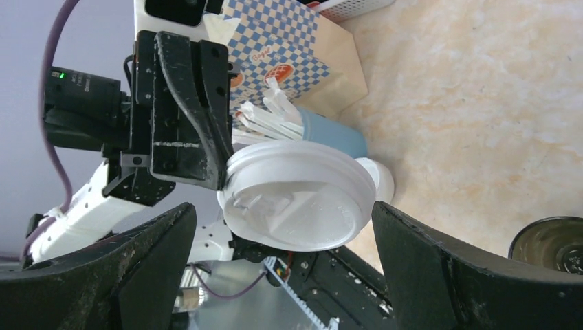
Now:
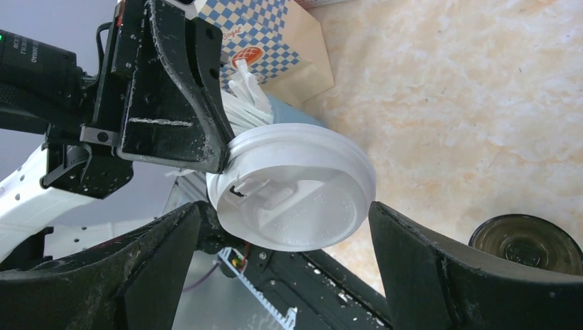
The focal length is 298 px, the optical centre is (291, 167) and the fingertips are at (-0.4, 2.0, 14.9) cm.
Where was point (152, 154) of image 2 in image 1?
[175, 172]
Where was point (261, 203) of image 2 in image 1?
[265, 211]
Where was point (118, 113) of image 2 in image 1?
[148, 137]
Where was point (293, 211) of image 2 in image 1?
[296, 217]
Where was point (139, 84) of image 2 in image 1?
[158, 112]
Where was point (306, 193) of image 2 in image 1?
[301, 202]
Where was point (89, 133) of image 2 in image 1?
[126, 158]
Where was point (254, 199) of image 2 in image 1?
[257, 209]
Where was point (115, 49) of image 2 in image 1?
[136, 84]
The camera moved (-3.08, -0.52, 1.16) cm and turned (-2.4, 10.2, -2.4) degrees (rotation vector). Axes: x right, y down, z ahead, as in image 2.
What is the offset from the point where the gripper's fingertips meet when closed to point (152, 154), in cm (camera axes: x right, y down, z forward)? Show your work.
Same point in image 1: (175, 172)
Lens distortion: small
Without the rotation = (175, 172) rotated by (2.4, -10.2, 2.4) degrees = (109, 153)
Disparity in x = 109 - 152 = -43 px
Pixels from centre = 109 - 291 = -182 px
Depth = (focal length * move right - pixels from centre * move ahead) / disparity = (298 * (-3.08) - (-182) * 1.16) / (-43) = (-917.84 - (-211.12)) / (-43) = -706.72 / (-43) = 16.4 cm
Right of the camera = (x - centre x) * depth / focal length = (152 - 291) * 16.4 / 298 = -7.6 cm
Down from the camera = (y - centre y) * depth / focal length = (154 - 167) * 16.4 / 298 = -0.7 cm
From the fingertips = (right, down, depth) - fingertips = (-7.6, -0.7, 16.4) - (-0.4, 2.0, 14.9) = (-7.2, -2.7, 1.5) cm
Between the fingers? no
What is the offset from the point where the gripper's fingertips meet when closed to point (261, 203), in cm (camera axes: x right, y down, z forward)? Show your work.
Same point in image 1: (265, 211)
Lens distortion: small
Without the rotation = (265, 211) rotated by (2.4, -10.2, 2.4) degrees = (209, 197)
Disparity in x = 209 - 261 = -52 px
Pixels from centre = 209 - 291 = -82 px
Depth = (focal length * move right - pixels from centre * move ahead) / disparity = (298 * (-3.08) - (-82) * 1.16) / (-52) = (-917.84 - (-95.12)) / (-52) = -822.72 / (-52) = 15.8 cm
Right of the camera = (x - centre x) * depth / focal length = (261 - 291) * 15.8 / 298 = -1.6 cm
Down from the camera = (y - centre y) * depth / focal length = (203 - 167) * 15.8 / 298 = 1.9 cm
From the fingertips = (right, down, depth) - fingertips = (-1.6, 1.9, 15.8) - (-0.4, 2.0, 14.9) = (-1.2, -0.1, 0.9) cm
Between the fingers? maybe
